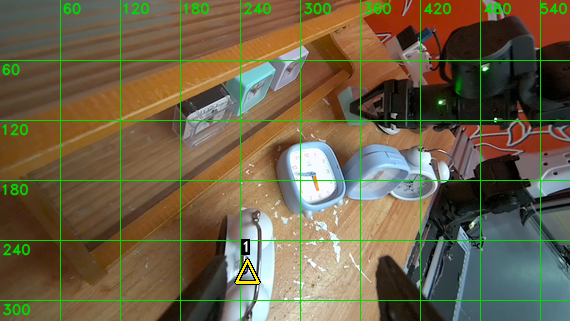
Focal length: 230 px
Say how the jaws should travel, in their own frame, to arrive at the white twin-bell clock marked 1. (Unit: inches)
1.6 inches to the left / 3.4 inches down / 2.2 inches forward

